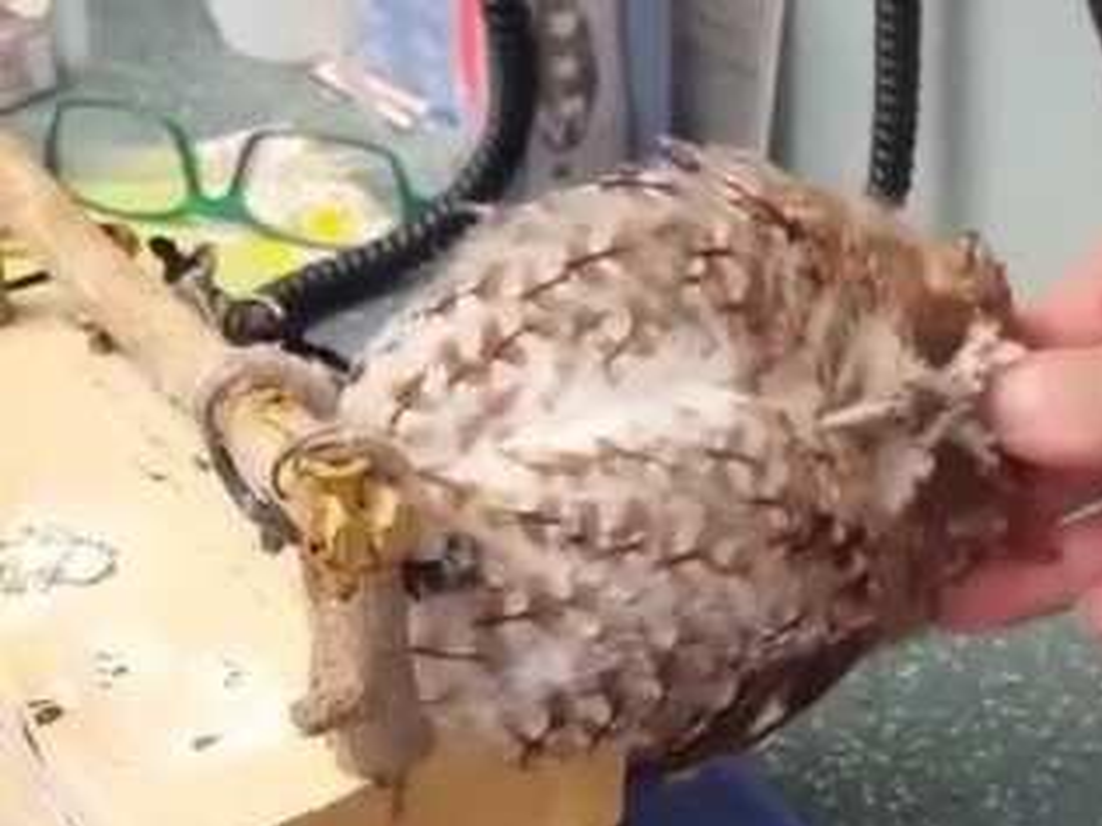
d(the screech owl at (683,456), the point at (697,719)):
61 millimeters
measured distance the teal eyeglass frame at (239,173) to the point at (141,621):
434 millimeters
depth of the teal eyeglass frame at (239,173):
1379 millimeters
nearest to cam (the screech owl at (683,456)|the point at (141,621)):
the screech owl at (683,456)
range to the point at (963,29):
1239 millimeters
